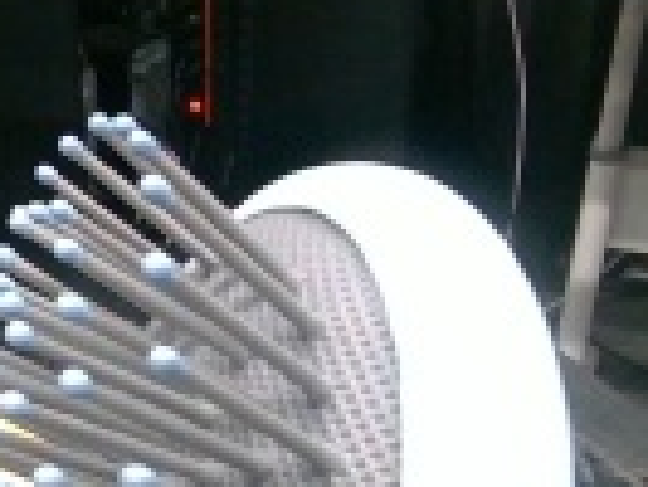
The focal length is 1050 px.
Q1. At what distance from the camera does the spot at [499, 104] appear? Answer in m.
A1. Roughly 1.61m from the viewpoint.

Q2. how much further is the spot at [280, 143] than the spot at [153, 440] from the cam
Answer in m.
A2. Estimated 1.74m.

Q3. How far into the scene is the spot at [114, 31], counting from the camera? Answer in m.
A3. Looks like 1.81m.

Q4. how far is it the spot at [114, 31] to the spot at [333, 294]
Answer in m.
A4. Just about 1.80m.

